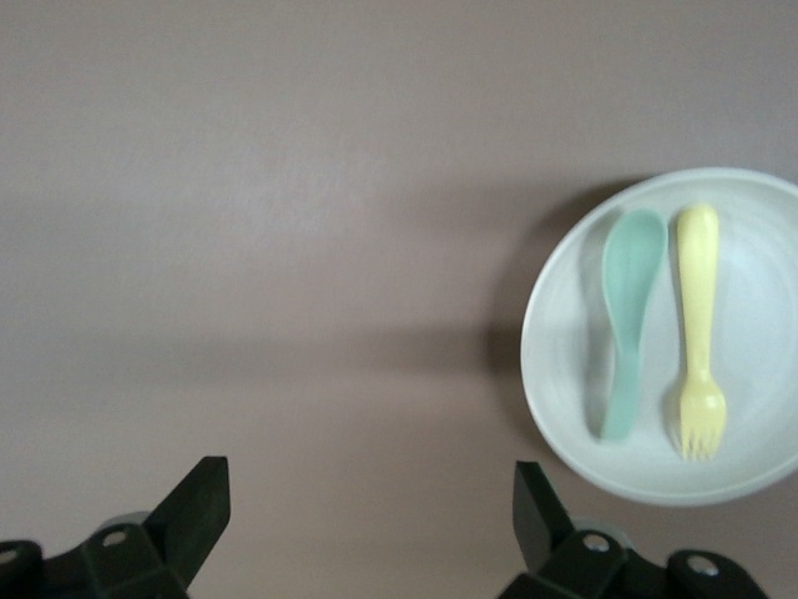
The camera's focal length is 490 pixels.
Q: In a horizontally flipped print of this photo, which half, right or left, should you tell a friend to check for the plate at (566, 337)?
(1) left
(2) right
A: 1
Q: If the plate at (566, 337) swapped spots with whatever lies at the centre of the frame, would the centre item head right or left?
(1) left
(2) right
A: 2
